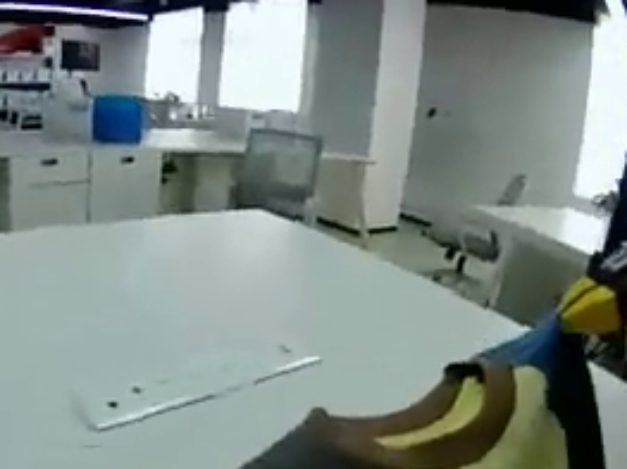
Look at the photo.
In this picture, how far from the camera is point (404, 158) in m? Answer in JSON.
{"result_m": 4.91}
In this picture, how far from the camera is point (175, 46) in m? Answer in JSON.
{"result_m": 6.40}
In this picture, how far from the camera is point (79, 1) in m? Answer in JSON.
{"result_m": 5.92}
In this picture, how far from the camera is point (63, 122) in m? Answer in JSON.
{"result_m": 2.70}
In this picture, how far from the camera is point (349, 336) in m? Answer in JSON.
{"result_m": 0.67}
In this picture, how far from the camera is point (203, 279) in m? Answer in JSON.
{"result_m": 0.77}
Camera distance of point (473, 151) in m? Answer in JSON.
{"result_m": 5.11}
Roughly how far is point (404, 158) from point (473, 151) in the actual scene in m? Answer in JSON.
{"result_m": 0.84}
